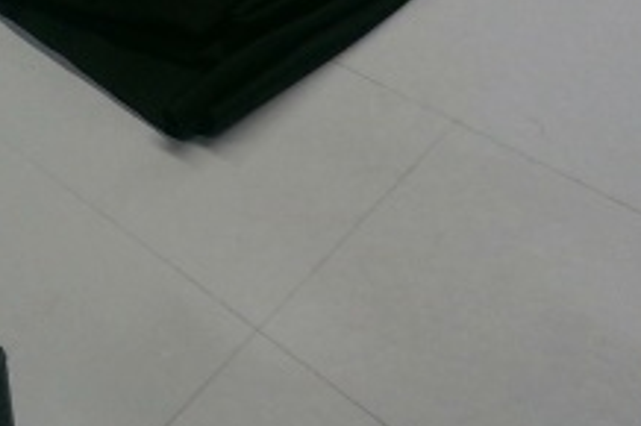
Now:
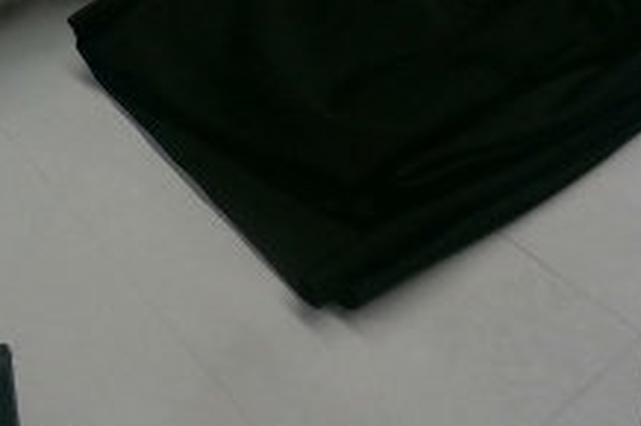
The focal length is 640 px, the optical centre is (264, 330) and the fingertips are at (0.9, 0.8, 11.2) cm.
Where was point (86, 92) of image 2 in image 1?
out of view
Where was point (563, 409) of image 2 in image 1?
[395, 186]
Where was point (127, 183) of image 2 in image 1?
out of view
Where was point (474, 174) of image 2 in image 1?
[302, 8]
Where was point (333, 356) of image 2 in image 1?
[202, 177]
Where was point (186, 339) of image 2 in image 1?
[71, 186]
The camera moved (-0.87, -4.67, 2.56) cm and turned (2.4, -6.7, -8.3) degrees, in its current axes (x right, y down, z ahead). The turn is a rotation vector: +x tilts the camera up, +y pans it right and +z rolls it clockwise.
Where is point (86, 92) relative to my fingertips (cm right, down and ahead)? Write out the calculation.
In image 1: out of view, so can't triangulate
Depth by eye: about 25.1 cm
Right of the camera = (x - centre x) * depth / focal length = (86 - 264) * 25.1 / 640 = -7.0 cm
Down from the camera = (y - centre y) * depth / focal length = (92 - 330) * 25.1 / 640 = -9.3 cm
Offset = (right, down, depth) - fingertips = (-7.0, -9.3, 25.1) - (0.9, 0.8, 11.2) = (-7.9, -10.1, 13.9) cm
Between the fingers? no
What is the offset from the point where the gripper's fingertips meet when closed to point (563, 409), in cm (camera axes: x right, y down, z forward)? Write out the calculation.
In image 1: (395, 186)
Lens distortion: small
With the camera's turn undone = (395, 186) rotated by (-2.4, 6.7, 8.3) degrees = (492, 236)
Parallax in y = 236 - 409 = -173 px
Pixels from centre = 236 - 330 = -94 px
Depth = (focal length * move down - pixels from centre * move ahead) / parallax = (640 * (-4.67) - (-94) * 2.56) / (-173) = (-2988.8 - (-240.64)) / (-173) = -2748.16 / (-173) = 15.9 cm
Right of the camera = (x - centre x) * depth / focal length = (563 - 264) * 15.9 / 640 = 7.4 cm
Down from the camera = (y - centre y) * depth / focal length = (409 - 330) * 15.9 / 640 = 2.0 cm
Offset = (right, down, depth) - fingertips = (7.4, 2.0, 15.9) - (0.9, 0.8, 11.2) = (6.5, 1.2, 4.7) cm
Between the fingers? no
